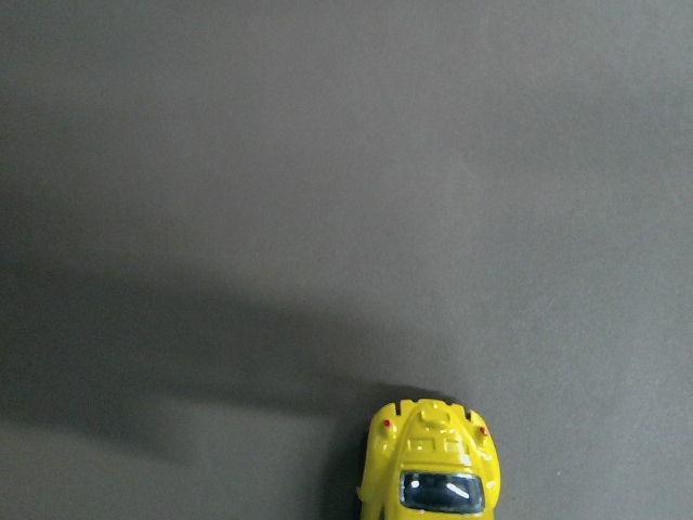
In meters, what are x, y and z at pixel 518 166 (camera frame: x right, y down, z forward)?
(0.062, -0.034, 0.183)

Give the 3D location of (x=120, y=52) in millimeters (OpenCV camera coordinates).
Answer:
(-79, -72, 175)

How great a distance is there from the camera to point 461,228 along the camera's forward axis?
18.2cm

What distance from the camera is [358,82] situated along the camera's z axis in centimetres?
17.9

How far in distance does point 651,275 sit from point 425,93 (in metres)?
0.108

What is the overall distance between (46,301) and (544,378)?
18.2cm

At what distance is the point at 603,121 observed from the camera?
18.3cm

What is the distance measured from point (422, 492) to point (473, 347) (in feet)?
0.182

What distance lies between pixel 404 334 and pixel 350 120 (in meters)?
0.080

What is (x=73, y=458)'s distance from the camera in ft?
0.589

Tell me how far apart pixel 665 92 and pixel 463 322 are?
0.113 meters

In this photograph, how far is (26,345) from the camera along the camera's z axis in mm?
177

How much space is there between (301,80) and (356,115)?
0.076 feet

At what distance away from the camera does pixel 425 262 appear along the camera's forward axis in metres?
0.182

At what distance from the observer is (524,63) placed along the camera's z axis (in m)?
0.181

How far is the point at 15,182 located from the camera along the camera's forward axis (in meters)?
0.175

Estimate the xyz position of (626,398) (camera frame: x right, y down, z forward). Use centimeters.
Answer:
(10.5, 5.3, 18.8)

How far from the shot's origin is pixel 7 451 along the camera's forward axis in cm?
17.8
